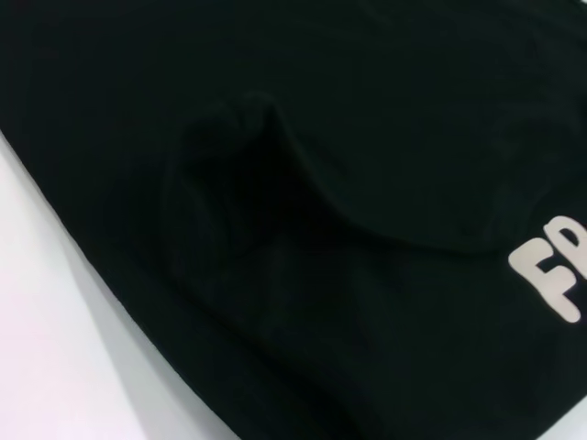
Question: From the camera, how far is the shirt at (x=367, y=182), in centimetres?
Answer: 29.2

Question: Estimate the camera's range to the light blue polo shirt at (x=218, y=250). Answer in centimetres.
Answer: no light blue polo shirt visible

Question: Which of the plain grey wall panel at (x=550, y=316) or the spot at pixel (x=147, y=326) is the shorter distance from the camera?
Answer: not in view

